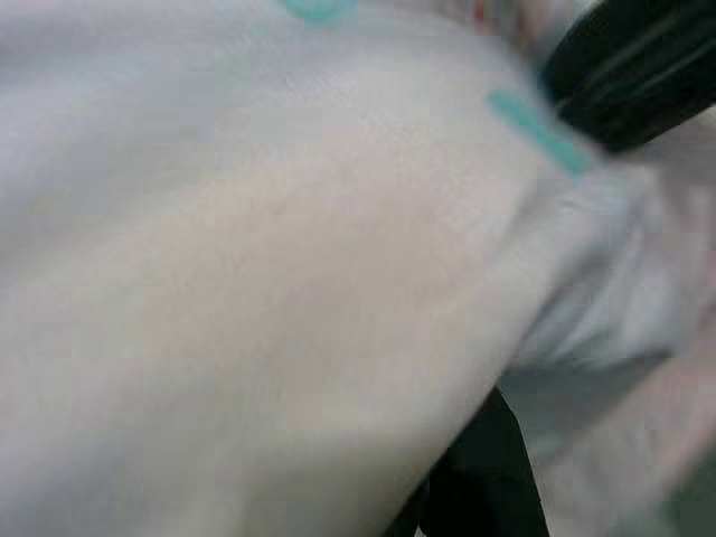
Report the depth value at the spot at pixel (28, 472). Report lengths in mm. Leave out the unit.
Answer: 74
How far away does the spot at pixel (476, 463) sit from the point where this was shot in mm? Leave out the unit.
Answer: 60
So how far away from us is the spot at pixel (515, 480) in this picture in mm? Leave out the unit.
Answer: 61
